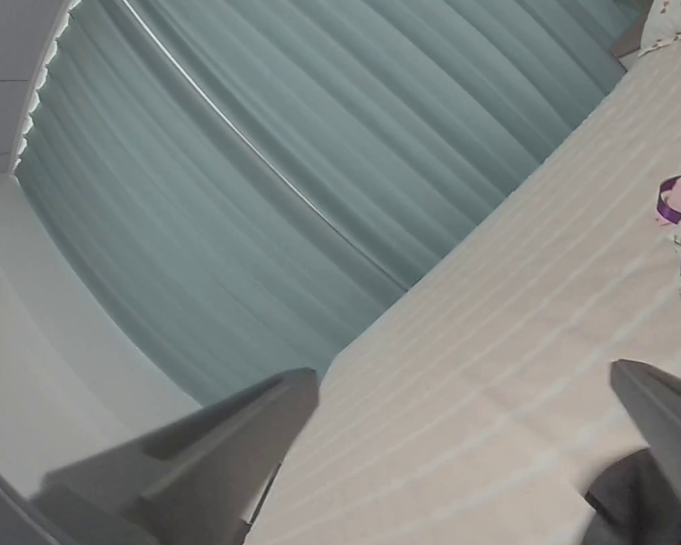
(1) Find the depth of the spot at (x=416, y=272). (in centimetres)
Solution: approximately 150.7 centimetres
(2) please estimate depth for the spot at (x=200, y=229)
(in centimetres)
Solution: approximately 176.7 centimetres
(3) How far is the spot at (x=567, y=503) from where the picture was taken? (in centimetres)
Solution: approximately 22.6 centimetres
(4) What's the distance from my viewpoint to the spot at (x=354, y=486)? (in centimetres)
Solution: approximately 57.0 centimetres
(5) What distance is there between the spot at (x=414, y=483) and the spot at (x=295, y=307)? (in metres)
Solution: approximately 1.379 metres
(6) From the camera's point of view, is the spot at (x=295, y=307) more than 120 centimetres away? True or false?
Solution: true
